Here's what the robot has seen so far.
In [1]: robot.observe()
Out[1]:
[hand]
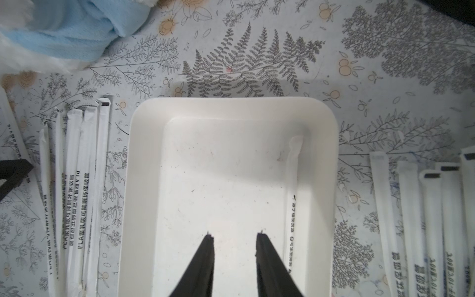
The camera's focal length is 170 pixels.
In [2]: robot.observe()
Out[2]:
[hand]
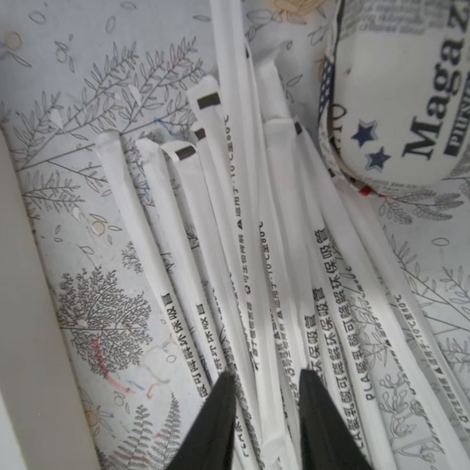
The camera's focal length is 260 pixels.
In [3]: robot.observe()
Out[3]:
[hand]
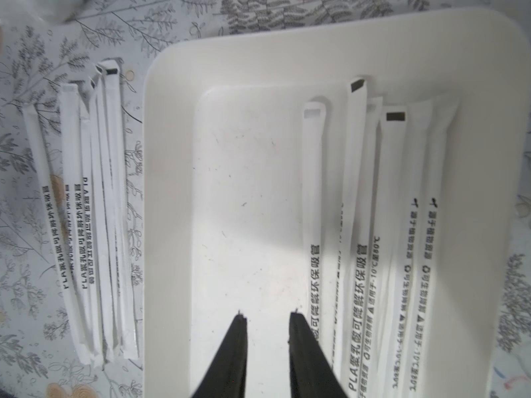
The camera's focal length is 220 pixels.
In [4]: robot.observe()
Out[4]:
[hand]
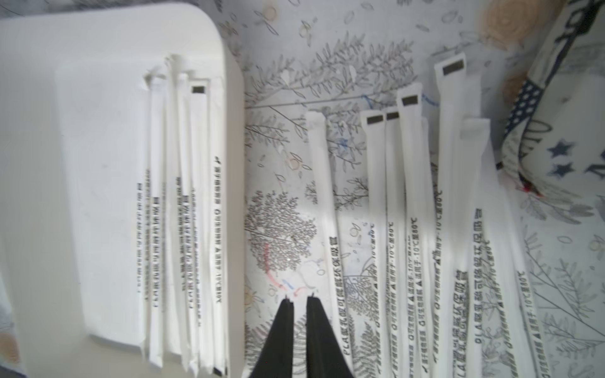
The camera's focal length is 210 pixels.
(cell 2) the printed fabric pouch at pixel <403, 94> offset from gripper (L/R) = Right 1.8 inches
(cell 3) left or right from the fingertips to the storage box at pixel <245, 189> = Left
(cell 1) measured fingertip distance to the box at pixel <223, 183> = 3.4 inches
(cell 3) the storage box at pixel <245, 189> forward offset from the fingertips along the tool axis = 3.3 inches
